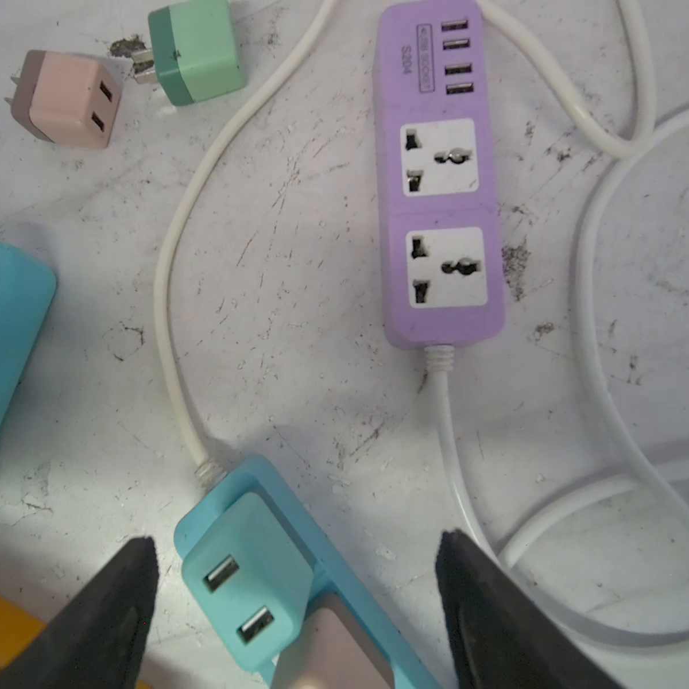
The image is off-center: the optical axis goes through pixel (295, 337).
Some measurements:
**from the fingertips to the purple strip, what's the x, y, z offset in inches? axes are x right, y down, z forward.**
(2.7, -4.6, 3.4)

